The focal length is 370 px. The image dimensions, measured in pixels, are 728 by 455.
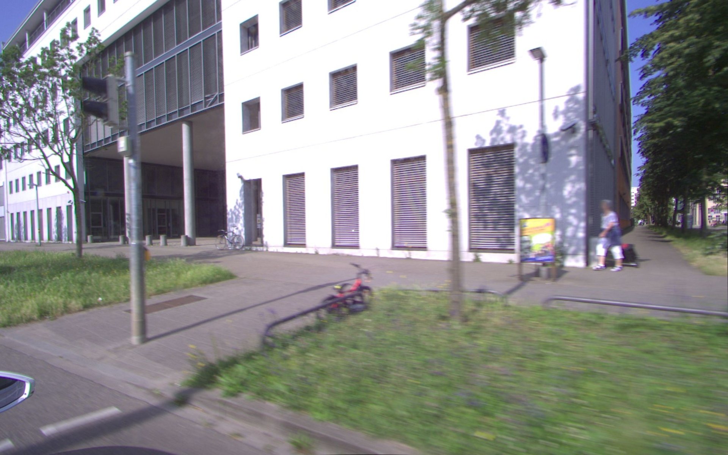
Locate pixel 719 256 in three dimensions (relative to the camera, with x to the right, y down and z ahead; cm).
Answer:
(982, 60, 1030)

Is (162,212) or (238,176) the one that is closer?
(238,176)

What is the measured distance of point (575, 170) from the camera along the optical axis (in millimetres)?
9345

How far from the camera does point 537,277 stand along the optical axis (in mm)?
8510

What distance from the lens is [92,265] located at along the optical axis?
37.6 ft

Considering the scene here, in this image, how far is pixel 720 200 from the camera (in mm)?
15472

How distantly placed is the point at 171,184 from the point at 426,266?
111 ft

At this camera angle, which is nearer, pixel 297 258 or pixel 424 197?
pixel 424 197

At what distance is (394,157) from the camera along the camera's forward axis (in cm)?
1246

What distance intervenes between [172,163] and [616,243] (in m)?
38.2

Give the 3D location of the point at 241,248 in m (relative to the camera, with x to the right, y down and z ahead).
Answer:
(-5.81, 0.64, 17.55)

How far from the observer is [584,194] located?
9250 mm

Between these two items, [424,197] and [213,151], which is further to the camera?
[213,151]

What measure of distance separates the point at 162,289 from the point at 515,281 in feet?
24.9

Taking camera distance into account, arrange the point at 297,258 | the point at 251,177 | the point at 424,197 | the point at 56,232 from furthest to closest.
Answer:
the point at 56,232
the point at 251,177
the point at 297,258
the point at 424,197

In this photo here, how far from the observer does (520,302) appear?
19.7 ft

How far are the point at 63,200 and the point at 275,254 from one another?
29295mm

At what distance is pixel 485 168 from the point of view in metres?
10.9

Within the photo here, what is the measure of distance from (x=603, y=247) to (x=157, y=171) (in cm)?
3772

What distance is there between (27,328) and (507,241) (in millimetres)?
10542

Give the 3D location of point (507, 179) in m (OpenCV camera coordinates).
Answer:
(4.05, -1.49, 10.52)

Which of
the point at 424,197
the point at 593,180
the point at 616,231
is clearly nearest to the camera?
the point at 616,231

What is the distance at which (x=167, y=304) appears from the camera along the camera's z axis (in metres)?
6.98
